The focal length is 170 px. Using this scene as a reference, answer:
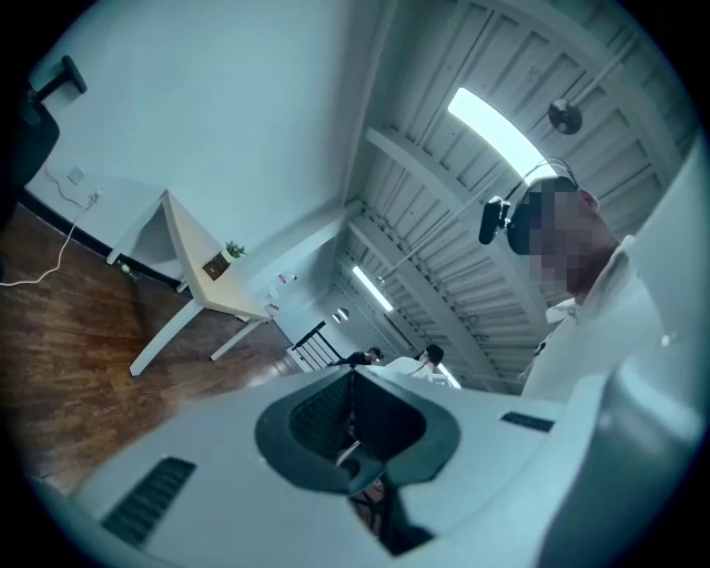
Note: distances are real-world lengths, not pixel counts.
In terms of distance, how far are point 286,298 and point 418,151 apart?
4.312 m

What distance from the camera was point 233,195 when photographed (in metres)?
1.185

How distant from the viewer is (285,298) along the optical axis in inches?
172.32

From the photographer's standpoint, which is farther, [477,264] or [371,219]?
[371,219]

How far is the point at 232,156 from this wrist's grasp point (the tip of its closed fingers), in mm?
1554

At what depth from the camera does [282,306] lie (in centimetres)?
455.9

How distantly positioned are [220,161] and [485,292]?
306.6 centimetres

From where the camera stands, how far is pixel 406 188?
6.159ft

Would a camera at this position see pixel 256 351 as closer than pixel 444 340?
Yes

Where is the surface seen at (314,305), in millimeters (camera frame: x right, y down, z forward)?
(-1138, 644, 4743)

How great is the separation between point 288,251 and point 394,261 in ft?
5.261

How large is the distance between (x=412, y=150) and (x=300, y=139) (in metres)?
1.056

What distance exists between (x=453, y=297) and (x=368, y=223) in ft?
6.109

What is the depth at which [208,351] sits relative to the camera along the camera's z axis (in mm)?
1226

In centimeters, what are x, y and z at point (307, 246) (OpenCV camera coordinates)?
(-70.5, -56.2, 248.6)

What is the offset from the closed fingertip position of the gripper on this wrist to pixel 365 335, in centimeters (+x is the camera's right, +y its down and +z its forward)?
(32.7, 145.3, 458.0)

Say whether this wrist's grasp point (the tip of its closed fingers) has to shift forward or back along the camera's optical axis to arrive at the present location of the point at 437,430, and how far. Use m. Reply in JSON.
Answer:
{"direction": "back", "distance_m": 0.063}

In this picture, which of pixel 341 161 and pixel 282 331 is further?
pixel 282 331

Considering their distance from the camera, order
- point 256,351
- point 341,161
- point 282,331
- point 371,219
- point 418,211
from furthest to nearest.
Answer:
1. point 282,331
2. point 371,219
3. point 256,351
4. point 418,211
5. point 341,161

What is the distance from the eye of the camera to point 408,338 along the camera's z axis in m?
4.126

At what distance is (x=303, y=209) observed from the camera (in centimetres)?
207.1

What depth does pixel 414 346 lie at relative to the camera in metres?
4.207

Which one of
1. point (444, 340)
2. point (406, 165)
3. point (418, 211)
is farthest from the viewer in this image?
point (444, 340)

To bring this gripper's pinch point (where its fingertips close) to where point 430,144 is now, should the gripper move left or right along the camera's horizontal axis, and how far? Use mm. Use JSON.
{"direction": "right", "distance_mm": 756}

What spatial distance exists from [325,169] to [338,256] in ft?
9.050

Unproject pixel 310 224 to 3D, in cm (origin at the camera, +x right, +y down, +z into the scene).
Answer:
(-64.2, -86.3, 233.8)

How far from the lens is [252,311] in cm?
108.1
